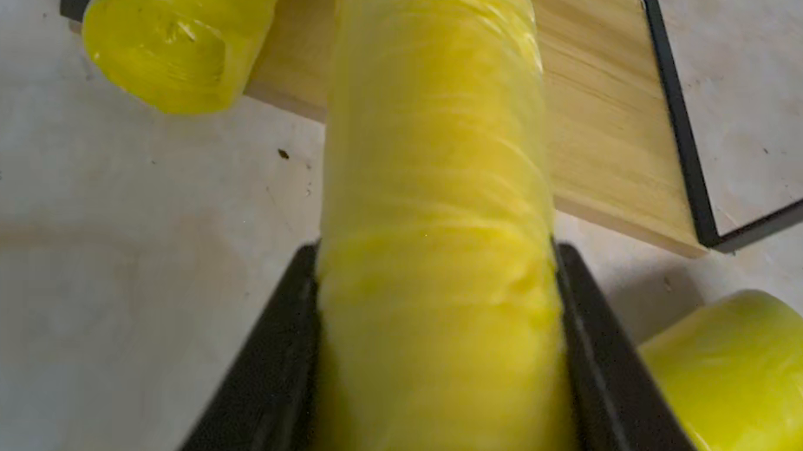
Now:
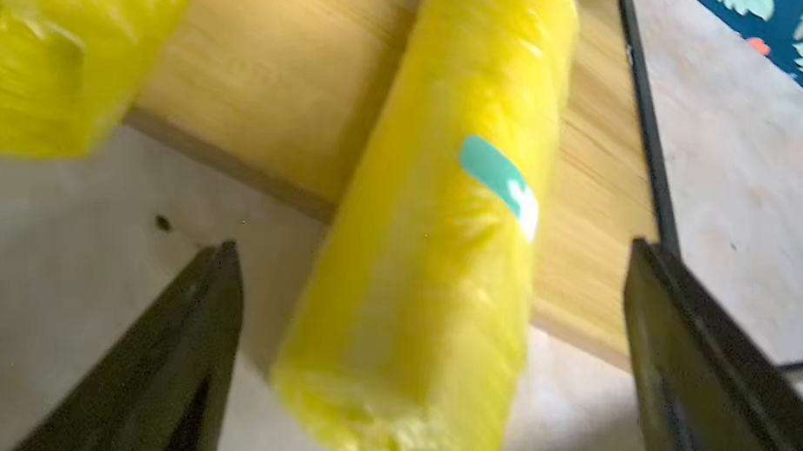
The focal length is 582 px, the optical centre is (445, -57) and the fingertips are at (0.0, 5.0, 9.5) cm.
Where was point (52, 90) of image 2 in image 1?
[202, 74]
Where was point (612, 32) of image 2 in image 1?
out of view
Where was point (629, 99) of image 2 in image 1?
[645, 38]
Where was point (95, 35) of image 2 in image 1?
[227, 30]
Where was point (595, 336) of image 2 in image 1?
[617, 215]
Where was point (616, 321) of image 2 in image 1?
[634, 204]
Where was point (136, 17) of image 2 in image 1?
[247, 18]
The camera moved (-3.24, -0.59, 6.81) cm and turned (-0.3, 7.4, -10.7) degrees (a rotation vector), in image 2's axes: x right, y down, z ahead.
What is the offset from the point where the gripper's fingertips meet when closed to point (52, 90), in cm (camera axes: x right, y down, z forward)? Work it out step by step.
In image 1: (202, 74)
Lens distortion: small, but non-square pixels can throw off triangulation
Estimated depth ≈ 10.8 cm
Right of the camera ≈ -7.3 cm
Down from the camera ≈ 2.5 cm
Offset = (right, down, depth) − fingertips = (-7.3, 2.5, 10.8) − (0.0, 5.0, 9.5) = (-7.3, -2.5, 1.3) cm
Is that point where the fingertips would close? no
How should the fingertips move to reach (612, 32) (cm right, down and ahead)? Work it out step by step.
In image 1: out of view, so can't triangulate
Estimated depth ≈ 32.8 cm
Right of the camera ≈ 9.4 cm
Down from the camera ≈ 4.7 cm
Offset = (right, down, depth) − fingertips = (9.4, 4.7, 32.8) − (0.0, 5.0, 9.5) = (9.4, -0.3, 23.3) cm
Is that point where the fingertips would close? no
